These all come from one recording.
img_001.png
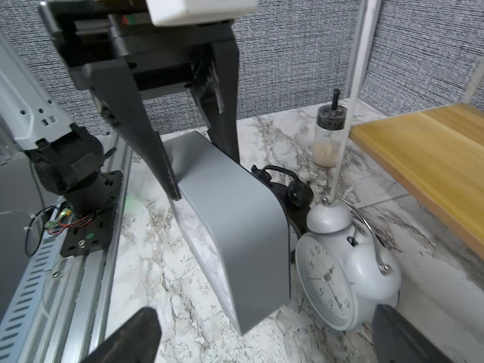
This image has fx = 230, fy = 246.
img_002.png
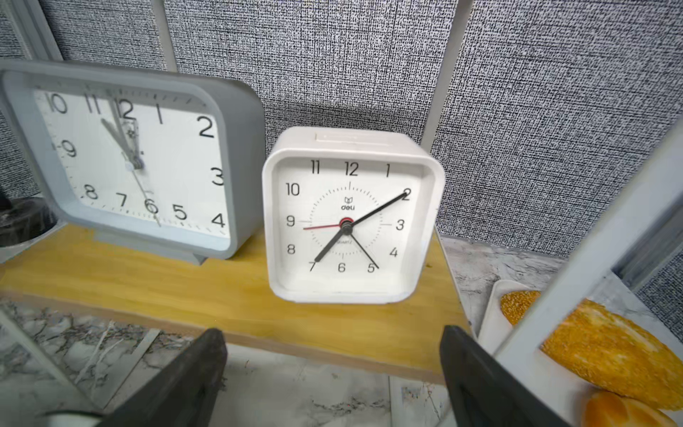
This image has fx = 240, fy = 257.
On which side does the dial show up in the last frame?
left
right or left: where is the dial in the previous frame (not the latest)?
right
